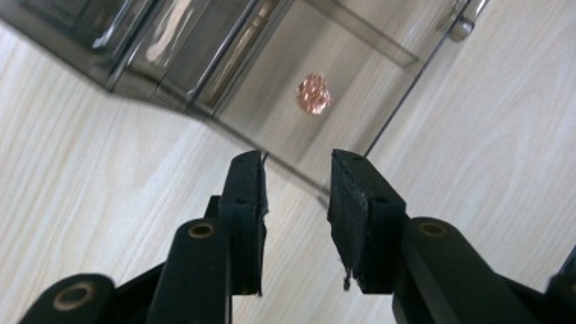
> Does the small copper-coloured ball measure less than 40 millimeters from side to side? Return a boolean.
true
